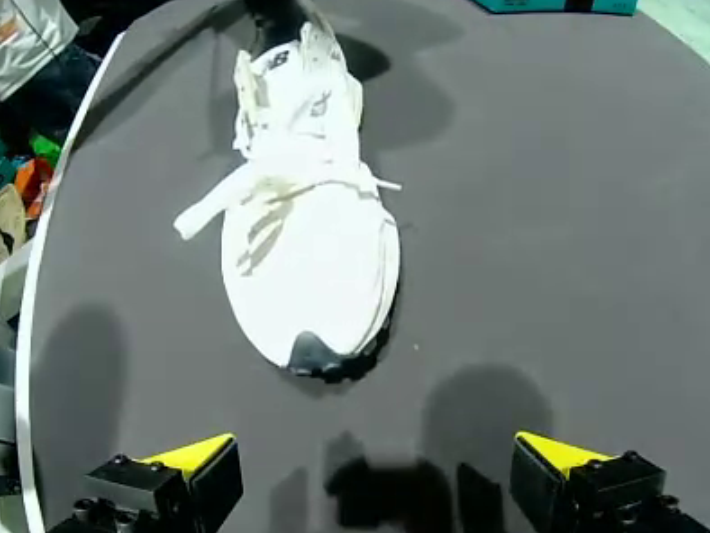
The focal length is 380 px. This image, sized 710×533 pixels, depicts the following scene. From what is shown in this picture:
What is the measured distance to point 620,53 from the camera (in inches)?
13.57

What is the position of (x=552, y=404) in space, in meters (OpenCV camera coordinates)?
(0.112, 0.077, 0.186)

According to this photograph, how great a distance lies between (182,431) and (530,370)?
0.726 feet

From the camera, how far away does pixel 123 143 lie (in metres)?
0.395

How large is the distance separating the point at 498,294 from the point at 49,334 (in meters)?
0.391

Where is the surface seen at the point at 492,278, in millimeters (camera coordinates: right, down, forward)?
(87, 6, 230)

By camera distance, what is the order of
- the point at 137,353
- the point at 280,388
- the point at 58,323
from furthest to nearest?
the point at 58,323
the point at 137,353
the point at 280,388

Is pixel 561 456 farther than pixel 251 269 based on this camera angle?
No

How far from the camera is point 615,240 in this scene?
227 millimetres

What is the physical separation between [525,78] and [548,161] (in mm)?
123

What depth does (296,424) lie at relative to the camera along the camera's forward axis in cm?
20.7

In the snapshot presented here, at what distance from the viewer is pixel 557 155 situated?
0.271 m

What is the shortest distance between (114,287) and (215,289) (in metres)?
0.111

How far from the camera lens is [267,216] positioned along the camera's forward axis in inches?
7.97

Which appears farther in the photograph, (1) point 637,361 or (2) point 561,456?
(1) point 637,361

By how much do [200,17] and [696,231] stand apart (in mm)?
811

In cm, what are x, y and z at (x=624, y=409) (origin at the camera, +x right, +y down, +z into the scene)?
(16.0, 8.2, 17.3)

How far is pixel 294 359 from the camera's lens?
18.4cm

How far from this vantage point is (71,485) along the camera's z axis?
205 mm

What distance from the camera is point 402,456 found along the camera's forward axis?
188 millimetres

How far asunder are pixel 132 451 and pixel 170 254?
0.156 meters

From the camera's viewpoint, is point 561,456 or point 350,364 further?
point 350,364

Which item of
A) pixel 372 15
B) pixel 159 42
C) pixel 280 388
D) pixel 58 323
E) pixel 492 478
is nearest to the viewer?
pixel 492 478
